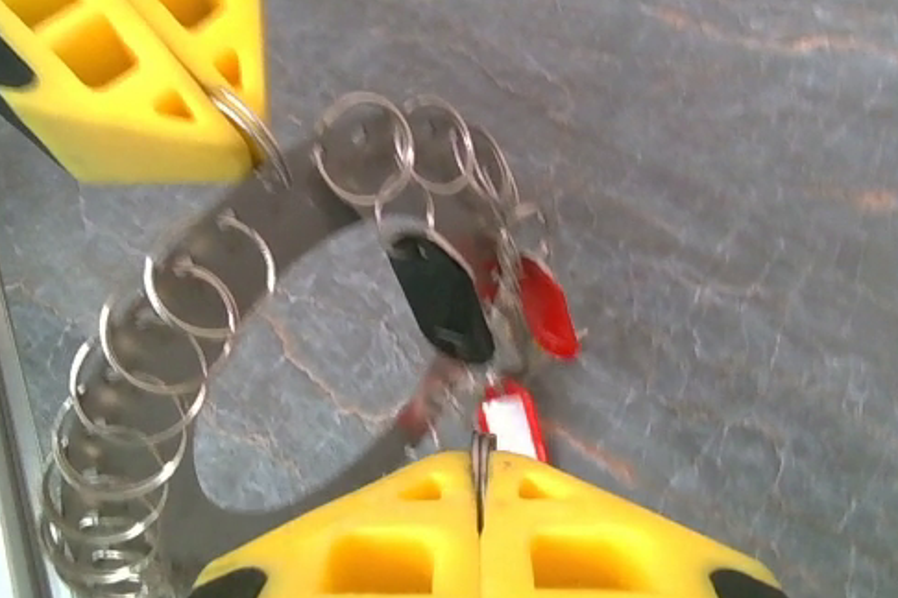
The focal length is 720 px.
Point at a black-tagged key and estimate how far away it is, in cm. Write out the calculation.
Location: (449, 298)
Edge pixels: (413, 312), (474, 284)
Apparent size = √((474 - 413)² + (312 - 284)²) = 67 px
Real size ≈ 1.7 cm
Distance = focal length · real size / apparent size = 720 · 1.7 / 67 = 18.3 cm
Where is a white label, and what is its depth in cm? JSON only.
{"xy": [510, 421], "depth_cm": 26.7}
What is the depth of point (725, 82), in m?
0.38
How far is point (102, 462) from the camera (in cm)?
13.9
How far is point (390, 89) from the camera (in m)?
0.43
